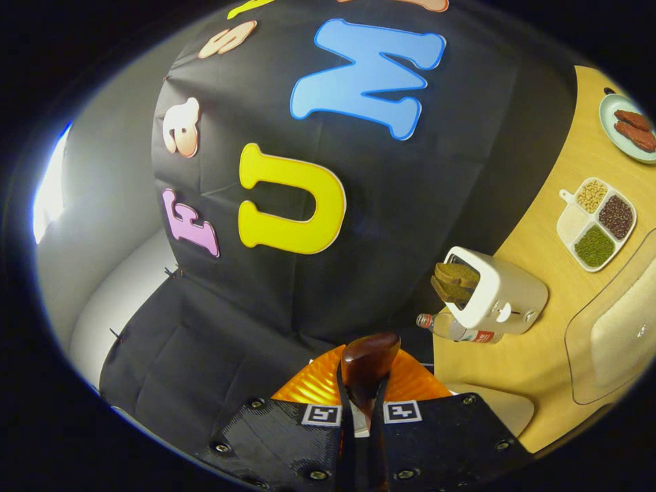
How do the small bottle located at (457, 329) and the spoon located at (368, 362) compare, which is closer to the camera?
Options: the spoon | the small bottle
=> the spoon
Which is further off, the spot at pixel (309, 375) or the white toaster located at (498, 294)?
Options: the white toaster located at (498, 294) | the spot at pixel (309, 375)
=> the white toaster located at (498, 294)
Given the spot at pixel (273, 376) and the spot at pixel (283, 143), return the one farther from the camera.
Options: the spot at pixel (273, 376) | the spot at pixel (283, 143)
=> the spot at pixel (273, 376)
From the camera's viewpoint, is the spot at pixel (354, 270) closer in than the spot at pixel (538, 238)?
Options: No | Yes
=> No
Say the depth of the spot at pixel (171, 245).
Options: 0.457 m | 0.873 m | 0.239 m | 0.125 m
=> 0.873 m
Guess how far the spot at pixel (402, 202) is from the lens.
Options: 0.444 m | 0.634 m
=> 0.444 m
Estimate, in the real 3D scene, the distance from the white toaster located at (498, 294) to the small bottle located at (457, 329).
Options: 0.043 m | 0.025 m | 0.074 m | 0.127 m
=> 0.127 m
